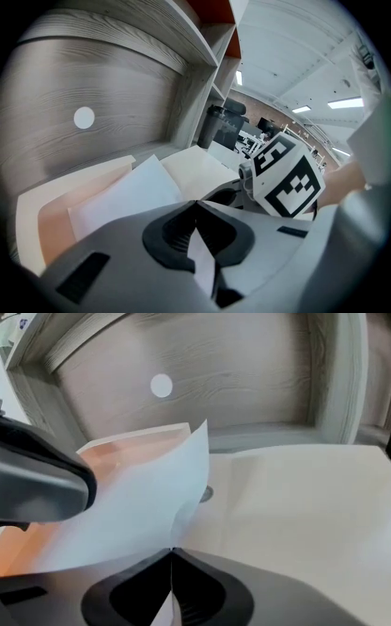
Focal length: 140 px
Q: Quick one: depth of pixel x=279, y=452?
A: 0.17m
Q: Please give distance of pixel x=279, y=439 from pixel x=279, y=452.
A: 0.07m
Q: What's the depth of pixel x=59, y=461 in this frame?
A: 0.05m
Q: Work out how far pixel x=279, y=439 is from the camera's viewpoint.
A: 0.23m
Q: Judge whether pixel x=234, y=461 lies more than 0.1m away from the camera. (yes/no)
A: yes
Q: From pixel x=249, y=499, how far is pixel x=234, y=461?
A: 0.07m
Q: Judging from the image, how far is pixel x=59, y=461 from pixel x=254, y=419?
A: 0.32m
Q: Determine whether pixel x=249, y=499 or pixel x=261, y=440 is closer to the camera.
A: pixel x=249, y=499
